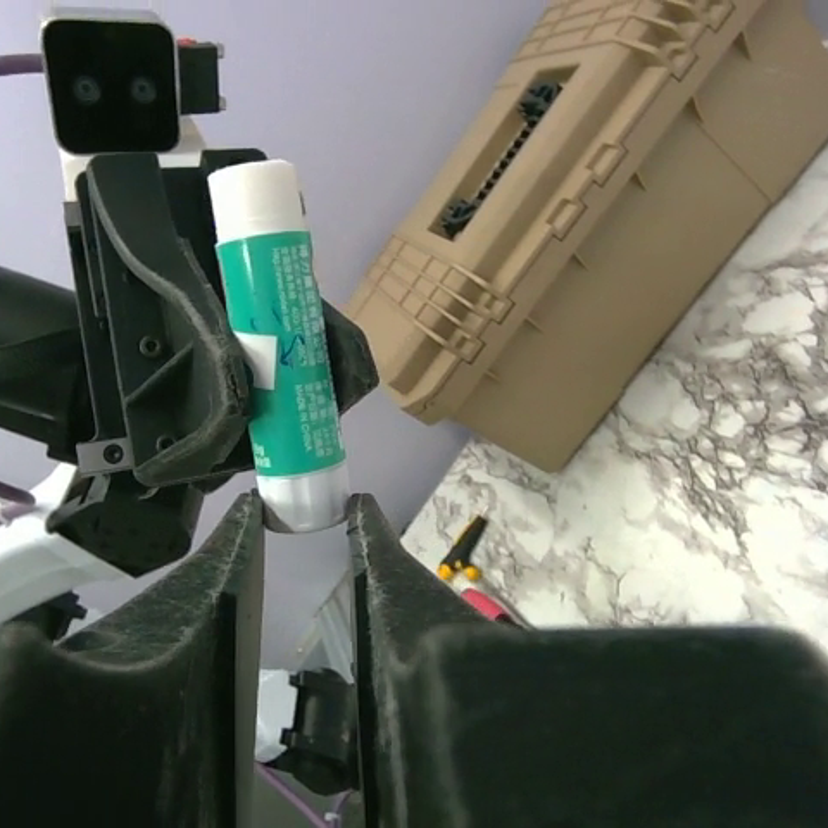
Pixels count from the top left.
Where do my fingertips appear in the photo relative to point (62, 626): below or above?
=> above
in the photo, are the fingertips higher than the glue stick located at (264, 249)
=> no
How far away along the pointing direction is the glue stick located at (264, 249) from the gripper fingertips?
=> 1.0 inches
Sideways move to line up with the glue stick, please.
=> left: 0.3 inches
